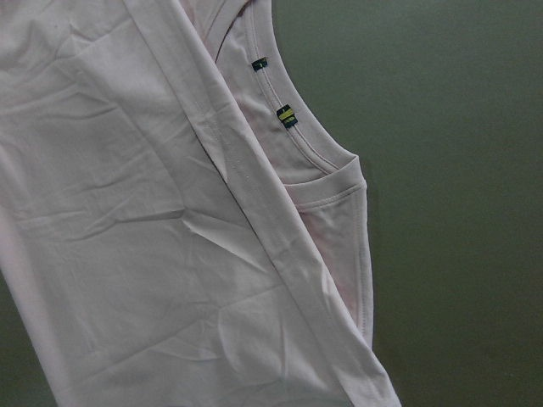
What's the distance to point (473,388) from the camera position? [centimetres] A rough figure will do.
27 cm
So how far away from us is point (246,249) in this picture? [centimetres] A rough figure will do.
31 cm
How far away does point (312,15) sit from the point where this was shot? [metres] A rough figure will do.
0.31 m
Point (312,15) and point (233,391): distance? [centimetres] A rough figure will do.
31 cm
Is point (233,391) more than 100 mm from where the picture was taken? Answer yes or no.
yes
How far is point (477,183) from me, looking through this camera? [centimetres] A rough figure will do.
27 cm
